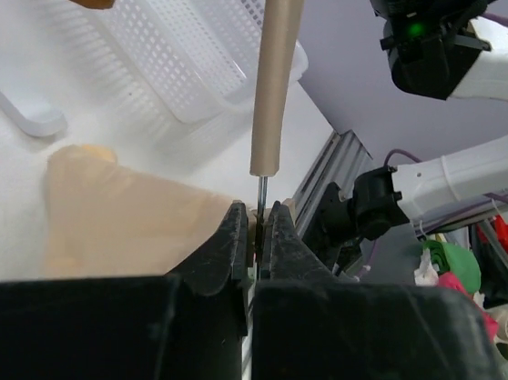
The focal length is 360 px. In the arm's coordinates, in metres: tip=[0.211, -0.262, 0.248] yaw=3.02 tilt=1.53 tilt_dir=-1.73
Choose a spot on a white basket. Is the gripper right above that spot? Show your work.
White basket: pixel (176, 47)
Spot straight below the gripper: (69, 315)
Offset right in the picture ≈ -0.007 m (as if seen from straight overhead; perspective puts the point's pixel right of the landing spot)
Offset up in the picture ≈ 0.243 m
Picture right, in the arm's axes = (cos(yaw), sin(yaw)) = (cos(3.02), sin(3.02)) = (-0.993, 0.121)
Picture up, in the arm's axes = (-sin(yaw), cos(yaw)) = (-0.121, -0.993)
Move = offset right × picture right + offset up × picture up = -0.007 × (-0.993, 0.121) + 0.243 × (-0.121, -0.993) = (-0.022, -0.242) m
Target = tip + move = (0.211, -0.262) + (-0.022, -0.242) = (0.189, -0.504) m
Length of the move = √((-0.022)² + (-0.242)²) = 0.243 m
Lined up (within 0.02 m)? 0.243 ≥ 0.02, so no
